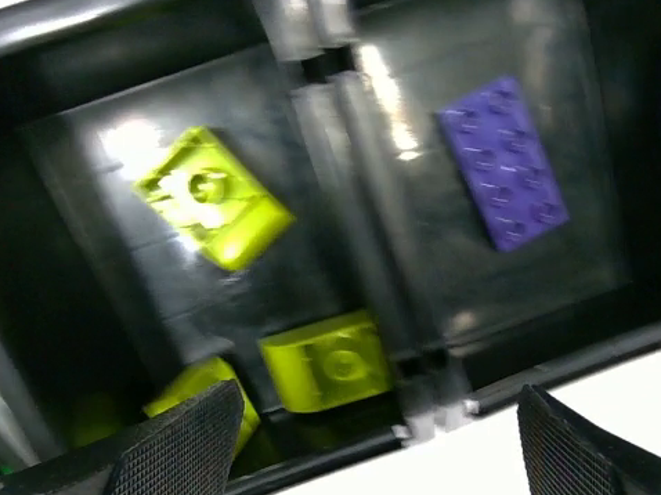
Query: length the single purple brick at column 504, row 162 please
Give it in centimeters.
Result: 6.4 cm
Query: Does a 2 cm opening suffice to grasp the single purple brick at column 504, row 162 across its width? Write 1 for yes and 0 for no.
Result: 0
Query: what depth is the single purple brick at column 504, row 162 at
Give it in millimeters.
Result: 218 mm
